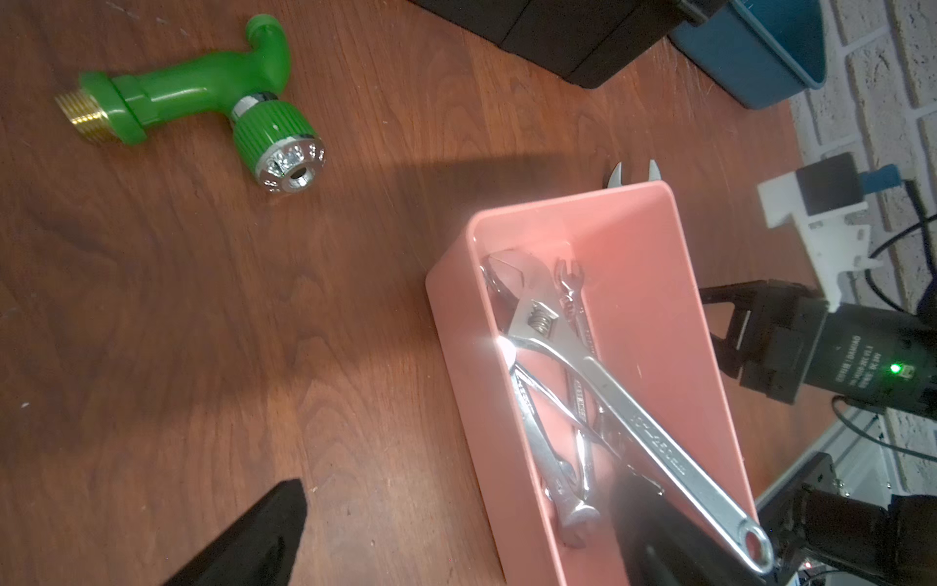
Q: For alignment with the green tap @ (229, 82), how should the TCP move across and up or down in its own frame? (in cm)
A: left by 11.4 centimetres; up by 10.3 centimetres
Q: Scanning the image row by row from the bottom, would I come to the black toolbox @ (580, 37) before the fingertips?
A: no
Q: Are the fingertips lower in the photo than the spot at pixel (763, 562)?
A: no
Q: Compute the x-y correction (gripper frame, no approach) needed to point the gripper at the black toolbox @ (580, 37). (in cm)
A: right by 9.1 centimetres; up by 14.1 centimetres
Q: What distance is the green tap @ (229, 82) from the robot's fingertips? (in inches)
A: approx. 7.8 inches
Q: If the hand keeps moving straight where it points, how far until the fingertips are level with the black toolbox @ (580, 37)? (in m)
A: approx. 0.248 metres
